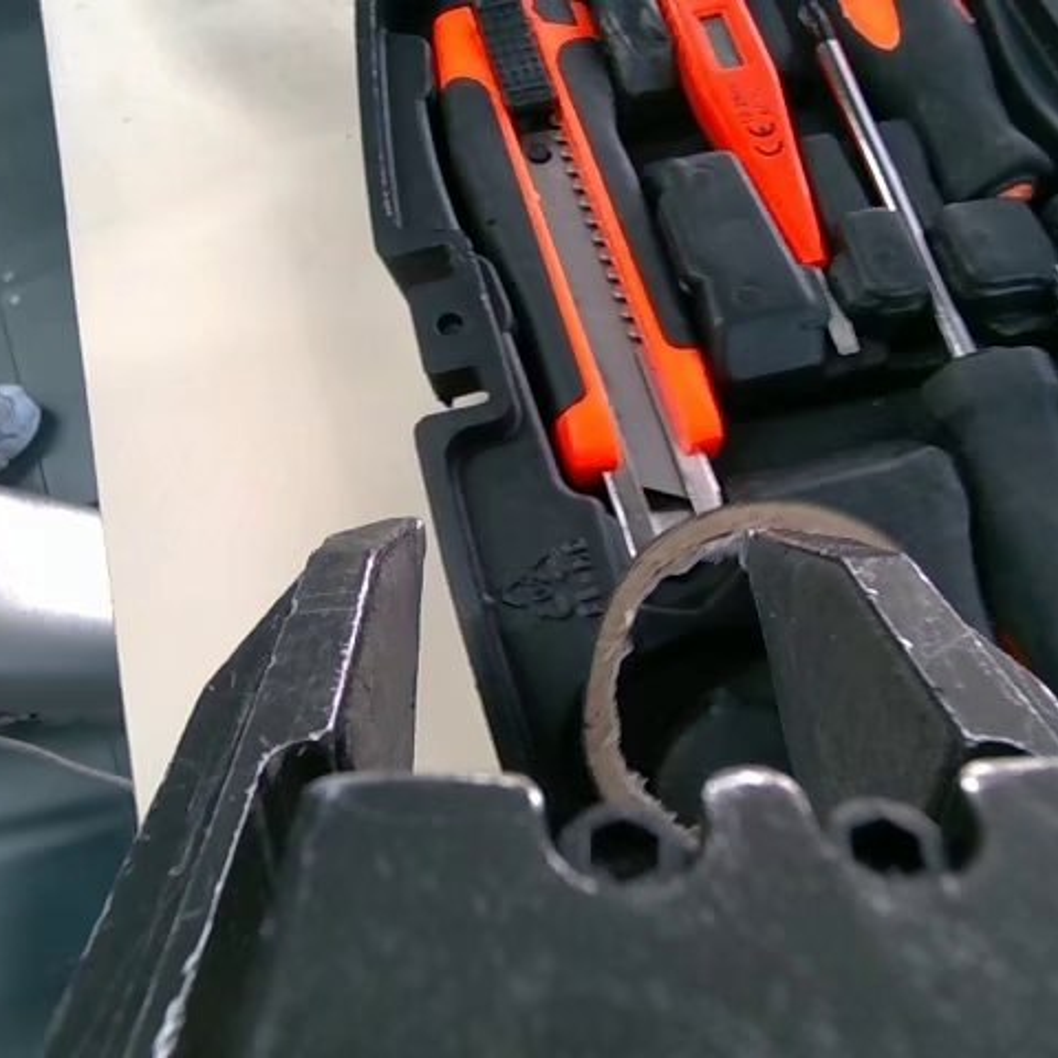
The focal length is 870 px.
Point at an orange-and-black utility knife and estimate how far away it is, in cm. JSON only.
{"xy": [545, 175], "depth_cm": 17.9}
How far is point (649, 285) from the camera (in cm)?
16.4
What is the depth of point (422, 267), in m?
0.164
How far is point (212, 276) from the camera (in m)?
0.192
